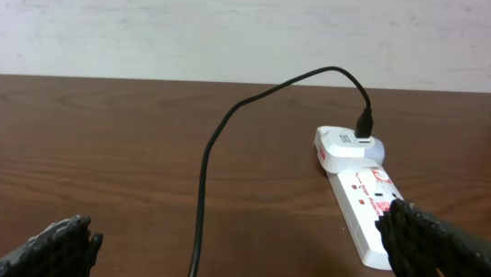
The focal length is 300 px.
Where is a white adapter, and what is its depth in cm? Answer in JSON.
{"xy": [351, 156], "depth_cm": 32.8}
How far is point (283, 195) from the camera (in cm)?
34.4
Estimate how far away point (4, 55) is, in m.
0.613
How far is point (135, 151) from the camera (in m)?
0.411
